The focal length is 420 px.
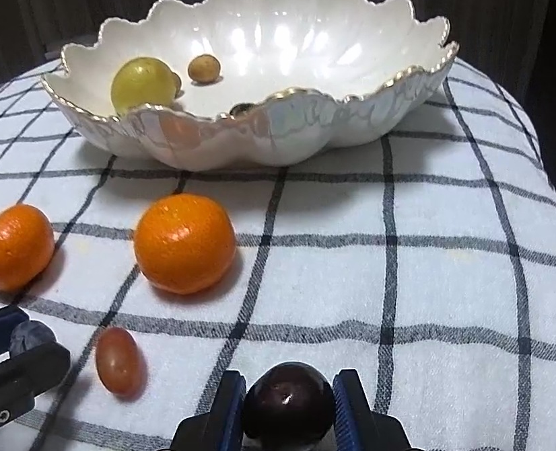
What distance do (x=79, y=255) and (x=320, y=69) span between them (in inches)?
9.86

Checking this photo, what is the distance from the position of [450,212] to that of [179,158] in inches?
5.64

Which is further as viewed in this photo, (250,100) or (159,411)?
(250,100)

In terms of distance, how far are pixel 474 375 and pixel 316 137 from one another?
0.13 metres

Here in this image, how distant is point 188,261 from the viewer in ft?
0.53

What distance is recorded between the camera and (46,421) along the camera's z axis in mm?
133

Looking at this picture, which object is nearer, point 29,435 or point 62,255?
point 29,435

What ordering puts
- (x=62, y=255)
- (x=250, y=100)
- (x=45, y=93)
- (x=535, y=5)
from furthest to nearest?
(x=535, y=5) > (x=45, y=93) > (x=250, y=100) > (x=62, y=255)

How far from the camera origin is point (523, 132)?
10.97 inches

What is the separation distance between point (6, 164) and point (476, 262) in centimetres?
33.6

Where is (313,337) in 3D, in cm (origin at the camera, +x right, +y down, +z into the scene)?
(1.4, 4.4, 15.9)

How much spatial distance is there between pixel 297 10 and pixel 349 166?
21.2cm

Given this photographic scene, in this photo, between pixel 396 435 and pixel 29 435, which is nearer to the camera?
pixel 396 435

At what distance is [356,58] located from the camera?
1.085 feet

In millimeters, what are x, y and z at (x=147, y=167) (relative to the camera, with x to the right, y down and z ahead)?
(-84, -38, 258)

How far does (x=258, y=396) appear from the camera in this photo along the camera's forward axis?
10.2 cm

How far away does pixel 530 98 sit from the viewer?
0.66 meters

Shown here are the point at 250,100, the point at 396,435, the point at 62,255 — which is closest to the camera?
the point at 396,435

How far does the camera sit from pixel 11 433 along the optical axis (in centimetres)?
12.8

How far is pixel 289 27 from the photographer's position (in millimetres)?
366

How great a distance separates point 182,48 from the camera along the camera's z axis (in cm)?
36.2

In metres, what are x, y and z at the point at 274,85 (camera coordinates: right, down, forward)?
(-0.003, -0.116, 0.328)

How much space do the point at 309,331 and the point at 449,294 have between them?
0.06m
